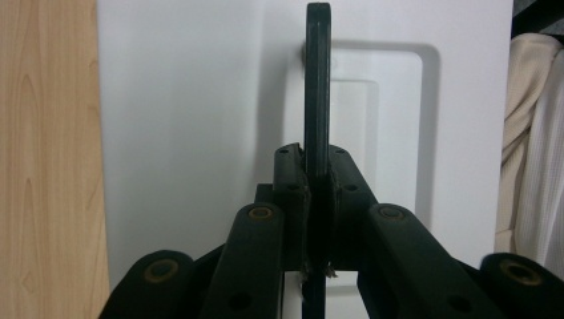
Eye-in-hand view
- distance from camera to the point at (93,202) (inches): 10.7
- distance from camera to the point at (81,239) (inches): 10.8
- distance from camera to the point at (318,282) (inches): 3.4
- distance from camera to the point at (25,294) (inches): 11.0
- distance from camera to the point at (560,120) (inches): 10.7
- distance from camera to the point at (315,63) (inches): 3.3
